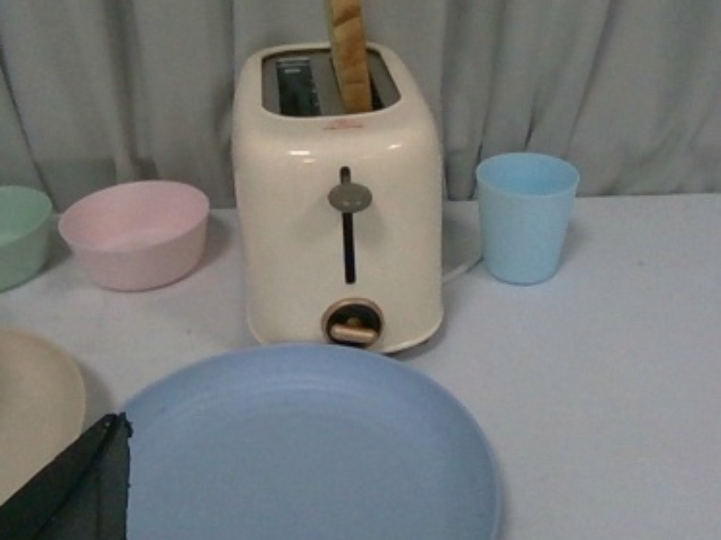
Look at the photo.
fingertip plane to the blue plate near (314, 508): 208 mm.
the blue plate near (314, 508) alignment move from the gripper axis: 28 mm to the left / 255 mm down.
